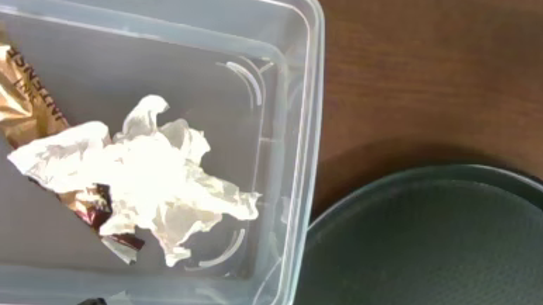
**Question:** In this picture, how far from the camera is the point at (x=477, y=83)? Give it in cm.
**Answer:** 38.0

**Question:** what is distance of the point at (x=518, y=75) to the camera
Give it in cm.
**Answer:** 38.7

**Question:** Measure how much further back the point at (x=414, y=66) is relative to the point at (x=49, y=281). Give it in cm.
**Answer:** 6.4

